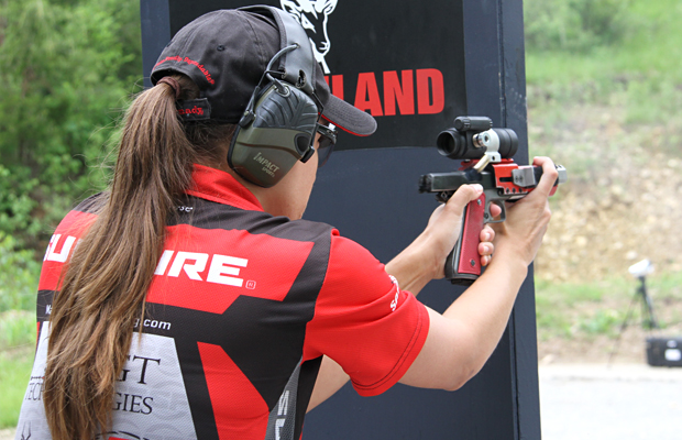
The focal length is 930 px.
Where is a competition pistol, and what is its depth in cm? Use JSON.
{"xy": [483, 172], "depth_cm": 123.0}
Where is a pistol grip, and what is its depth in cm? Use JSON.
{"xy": [468, 245], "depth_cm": 118.2}
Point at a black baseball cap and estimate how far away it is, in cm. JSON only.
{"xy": [241, 66], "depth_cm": 96.6}
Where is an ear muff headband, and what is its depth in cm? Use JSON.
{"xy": [278, 109], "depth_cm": 97.2}
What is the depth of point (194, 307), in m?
0.905
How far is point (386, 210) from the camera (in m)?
1.359
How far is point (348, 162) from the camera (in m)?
1.371
